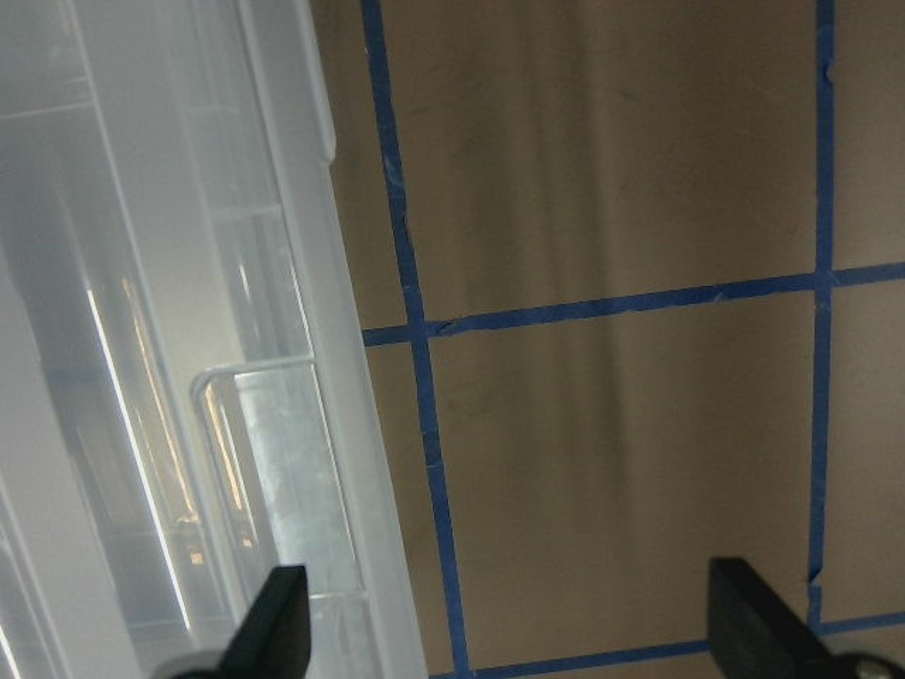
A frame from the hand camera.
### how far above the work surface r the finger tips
The tips are 230 millimetres up.

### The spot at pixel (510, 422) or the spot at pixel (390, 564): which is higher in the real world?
It's the spot at pixel (390, 564).

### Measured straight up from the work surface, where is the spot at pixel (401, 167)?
Its height is 0 millimetres.

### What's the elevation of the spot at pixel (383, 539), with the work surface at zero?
Its height is 169 millimetres.

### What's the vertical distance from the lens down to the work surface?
It's 369 millimetres up.

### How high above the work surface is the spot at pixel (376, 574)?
It's 172 millimetres up.

